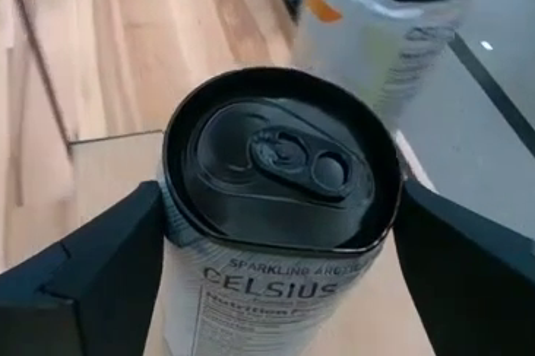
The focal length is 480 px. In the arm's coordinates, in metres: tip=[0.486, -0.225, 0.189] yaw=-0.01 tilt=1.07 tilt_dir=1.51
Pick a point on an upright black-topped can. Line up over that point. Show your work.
Upright black-topped can: pixel (280, 169)
Going straight down, the gripper lands at: (287, 200)
Gap right in the image ≈ -0.003 m
Gap up in the image ≈ 0.003 m
Image right, in the arm's axes = (cos(yaw), sin(yaw)) = (cos(-0.01), sin(-0.01)) = (1.000, -0.010)
Image up, in the arm's axes = (-sin(yaw), cos(yaw)) = (0.010, 1.000)
Move = gap right · image right + gap up · image up = -0.003 · (1.000, -0.010) + 0.003 · (0.010, 1.000) = (-0.003, 0.003) m
Target = tip + move = (0.486, -0.225) + (-0.003, 0.003) = (0.483, -0.222) m
Length of the move = √((-0.003)² + 0.003²) = 0.004 m
Lined up already (within 0.02 m)? 0.004 < 0.02, so yes
